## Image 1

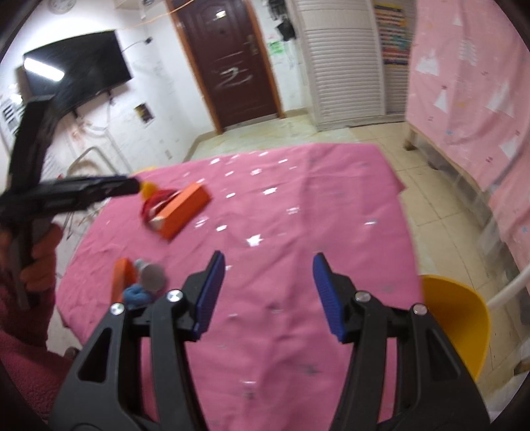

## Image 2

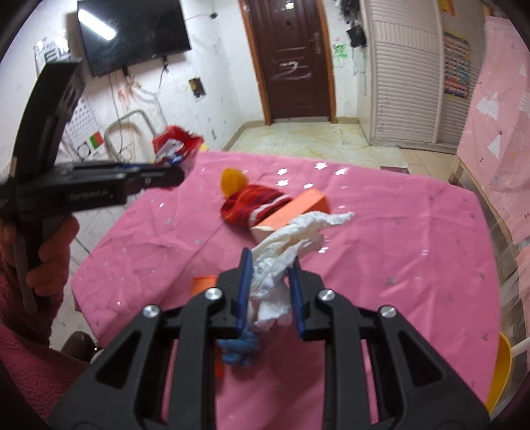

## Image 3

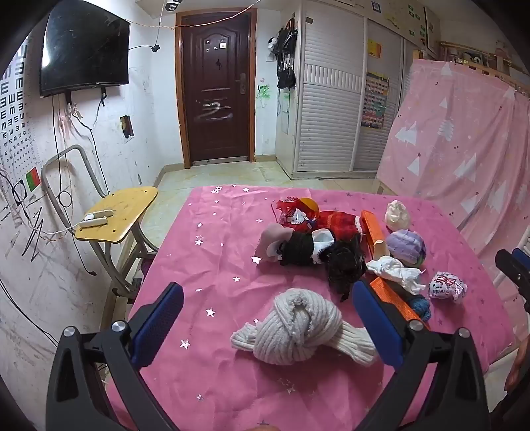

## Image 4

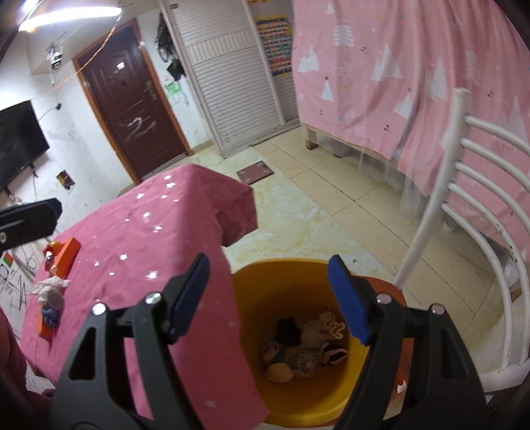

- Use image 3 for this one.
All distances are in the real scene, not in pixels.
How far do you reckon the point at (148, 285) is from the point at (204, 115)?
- About 2.39 m.
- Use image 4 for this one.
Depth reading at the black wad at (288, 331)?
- About 0.37 m.
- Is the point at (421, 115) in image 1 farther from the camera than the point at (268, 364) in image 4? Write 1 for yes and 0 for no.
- 1
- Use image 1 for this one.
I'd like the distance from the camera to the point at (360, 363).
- About 0.04 m.
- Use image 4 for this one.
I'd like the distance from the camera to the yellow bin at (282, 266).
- About 0.29 m.
